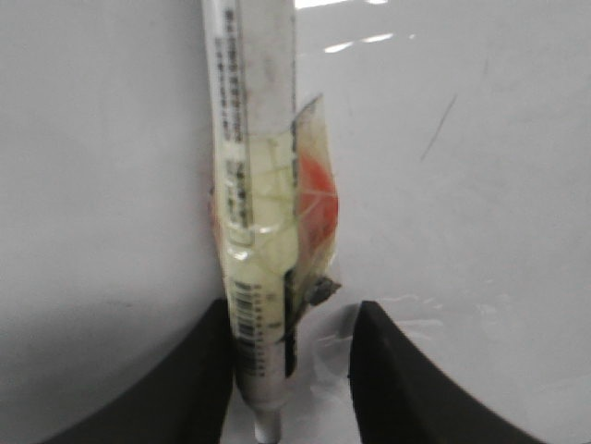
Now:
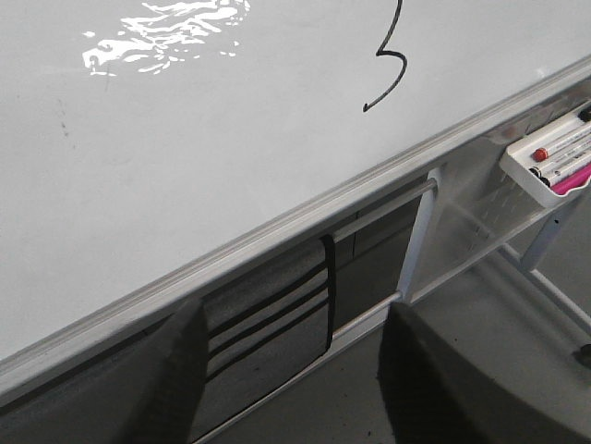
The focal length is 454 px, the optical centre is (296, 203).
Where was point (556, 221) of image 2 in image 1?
out of view
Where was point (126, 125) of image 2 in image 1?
[416, 218]
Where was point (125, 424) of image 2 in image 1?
on the gripper
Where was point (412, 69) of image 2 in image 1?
out of view
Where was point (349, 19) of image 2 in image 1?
out of view
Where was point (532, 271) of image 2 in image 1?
out of view
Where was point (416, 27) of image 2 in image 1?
out of view
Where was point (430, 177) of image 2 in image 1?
out of view
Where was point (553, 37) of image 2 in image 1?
out of view
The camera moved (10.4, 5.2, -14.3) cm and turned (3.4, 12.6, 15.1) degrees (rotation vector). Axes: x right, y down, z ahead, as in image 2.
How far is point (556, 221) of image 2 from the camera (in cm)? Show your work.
Match in image 1: out of view, so can't triangulate
Estimated depth ≈ 99.3 cm
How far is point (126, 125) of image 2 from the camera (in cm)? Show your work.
Match in image 1: (416, 218)
Lens distortion: small
Without the rotation = (416, 218) rotated by (-3.4, -12.6, -15.1) degrees = (318, 226)
Disparity in x = 318 - 126 = 192 px
Pixels from centre = 318 - 296 = 22 px
Depth = (focal length · move right - pixels from centre · move ahead) / disparity = (454 · 10.4 - 22 · (-14.3)) / 192 = (4721.6 - (-314.6)) / 192 = 5036.2 / 192 = 26.2 cm
